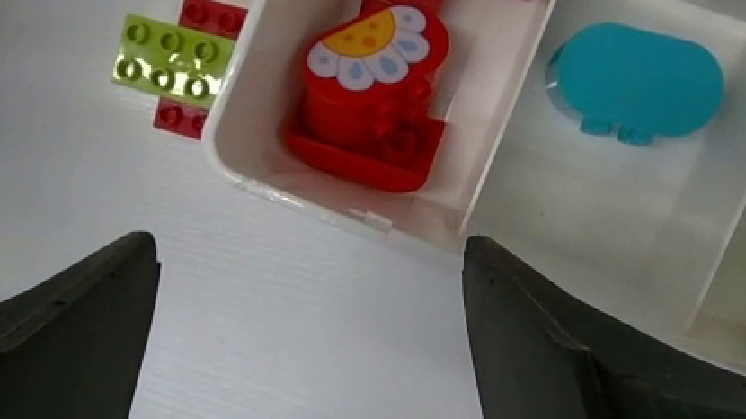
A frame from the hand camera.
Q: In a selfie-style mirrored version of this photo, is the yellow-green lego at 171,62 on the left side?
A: no
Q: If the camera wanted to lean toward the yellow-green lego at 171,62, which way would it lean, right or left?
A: left
